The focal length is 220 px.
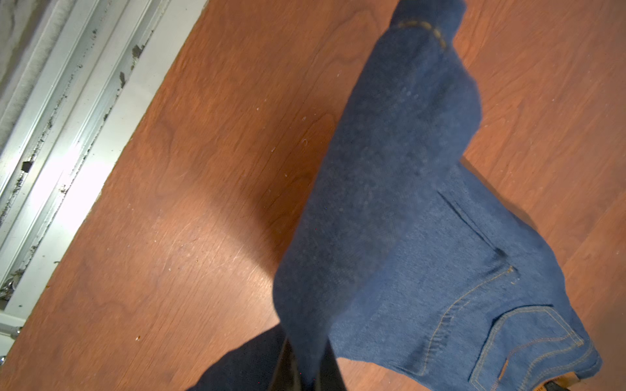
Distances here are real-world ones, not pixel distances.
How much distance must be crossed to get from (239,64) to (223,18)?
26 millimetres

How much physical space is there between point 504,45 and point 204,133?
28.1cm

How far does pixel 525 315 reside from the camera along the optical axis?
11.26 inches

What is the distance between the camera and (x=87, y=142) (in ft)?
0.540

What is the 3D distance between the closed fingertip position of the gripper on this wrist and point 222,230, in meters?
0.118

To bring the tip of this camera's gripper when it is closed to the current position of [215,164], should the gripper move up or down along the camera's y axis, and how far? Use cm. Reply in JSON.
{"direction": "up", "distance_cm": 7.9}

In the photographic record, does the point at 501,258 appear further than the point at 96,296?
Yes

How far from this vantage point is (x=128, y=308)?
182 millimetres

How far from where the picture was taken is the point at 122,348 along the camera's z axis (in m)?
0.189

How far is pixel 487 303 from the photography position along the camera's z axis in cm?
26.5

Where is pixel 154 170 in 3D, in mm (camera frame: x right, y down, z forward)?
(-112, -22, 161)

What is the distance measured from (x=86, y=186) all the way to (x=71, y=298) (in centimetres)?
8.3

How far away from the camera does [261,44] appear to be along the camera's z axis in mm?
156

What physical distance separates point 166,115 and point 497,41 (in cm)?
29.3

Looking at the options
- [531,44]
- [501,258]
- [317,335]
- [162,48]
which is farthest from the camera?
[501,258]

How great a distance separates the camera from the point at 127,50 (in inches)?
6.32

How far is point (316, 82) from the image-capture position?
0.172 metres

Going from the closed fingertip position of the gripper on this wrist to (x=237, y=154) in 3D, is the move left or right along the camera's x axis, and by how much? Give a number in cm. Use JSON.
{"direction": "left", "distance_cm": 5.3}

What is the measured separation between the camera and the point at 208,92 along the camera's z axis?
0.511 feet

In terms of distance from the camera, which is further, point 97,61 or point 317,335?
point 97,61

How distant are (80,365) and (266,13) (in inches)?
11.87

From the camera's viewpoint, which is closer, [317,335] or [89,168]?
[317,335]

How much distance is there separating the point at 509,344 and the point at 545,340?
6.4 cm

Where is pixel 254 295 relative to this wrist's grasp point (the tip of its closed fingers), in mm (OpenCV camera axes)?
(-49, 31, 114)

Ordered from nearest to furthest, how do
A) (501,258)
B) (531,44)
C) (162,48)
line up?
(162,48) → (531,44) → (501,258)

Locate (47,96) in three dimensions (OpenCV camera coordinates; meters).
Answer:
(-0.203, -0.079, 0.171)

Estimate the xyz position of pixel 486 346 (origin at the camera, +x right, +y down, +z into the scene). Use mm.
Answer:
(232, 173, 282)
